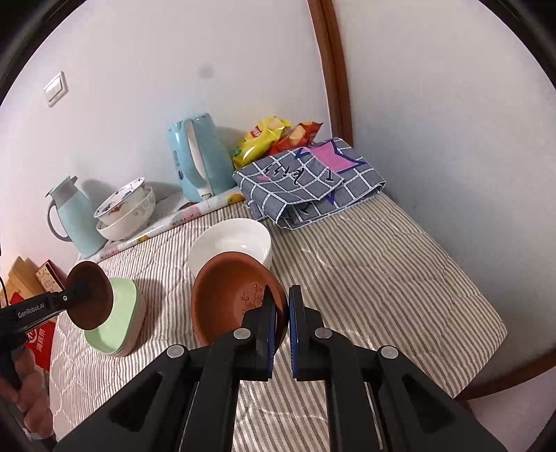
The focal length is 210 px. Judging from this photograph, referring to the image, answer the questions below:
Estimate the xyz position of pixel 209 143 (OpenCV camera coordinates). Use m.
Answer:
(-0.163, -0.208, 0.426)

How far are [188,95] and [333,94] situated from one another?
419 mm

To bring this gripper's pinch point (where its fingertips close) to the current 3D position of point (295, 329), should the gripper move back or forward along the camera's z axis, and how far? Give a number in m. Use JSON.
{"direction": "back", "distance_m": 0.046}

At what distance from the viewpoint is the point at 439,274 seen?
25.3 centimetres

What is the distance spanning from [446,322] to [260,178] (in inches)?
15.90

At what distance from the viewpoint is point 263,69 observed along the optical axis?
0.461 metres

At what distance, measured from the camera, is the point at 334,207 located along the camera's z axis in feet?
1.295

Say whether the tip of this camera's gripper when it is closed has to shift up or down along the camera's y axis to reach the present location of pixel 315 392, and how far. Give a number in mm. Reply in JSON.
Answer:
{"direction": "down", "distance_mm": 134}

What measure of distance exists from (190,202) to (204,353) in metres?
0.517

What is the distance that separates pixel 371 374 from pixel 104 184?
75.1 centimetres

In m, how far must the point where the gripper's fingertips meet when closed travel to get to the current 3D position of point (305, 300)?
0.159

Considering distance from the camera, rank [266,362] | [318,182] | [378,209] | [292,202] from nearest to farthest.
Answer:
1. [266,362]
2. [292,202]
3. [378,209]
4. [318,182]

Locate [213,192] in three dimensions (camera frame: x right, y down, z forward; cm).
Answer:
(-15.9, -10.3, 47.2)

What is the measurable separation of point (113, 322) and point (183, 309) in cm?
15.5

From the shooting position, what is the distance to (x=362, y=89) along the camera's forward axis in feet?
1.486

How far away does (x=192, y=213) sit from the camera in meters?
0.443

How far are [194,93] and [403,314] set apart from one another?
2.165ft

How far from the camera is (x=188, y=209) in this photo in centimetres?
44.4

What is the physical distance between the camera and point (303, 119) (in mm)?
595

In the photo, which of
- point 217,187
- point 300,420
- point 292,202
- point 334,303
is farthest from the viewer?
point 217,187

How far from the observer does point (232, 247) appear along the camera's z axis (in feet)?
1.097

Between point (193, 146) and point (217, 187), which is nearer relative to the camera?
point (193, 146)

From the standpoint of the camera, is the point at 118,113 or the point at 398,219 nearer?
the point at 398,219

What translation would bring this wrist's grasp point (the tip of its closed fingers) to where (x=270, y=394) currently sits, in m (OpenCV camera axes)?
(-0.015, 0.141, 0.064)

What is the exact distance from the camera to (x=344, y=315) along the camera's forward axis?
24.9cm

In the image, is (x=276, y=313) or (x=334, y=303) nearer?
(x=276, y=313)

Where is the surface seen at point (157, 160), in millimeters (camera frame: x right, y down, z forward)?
(-361, -222, 517)
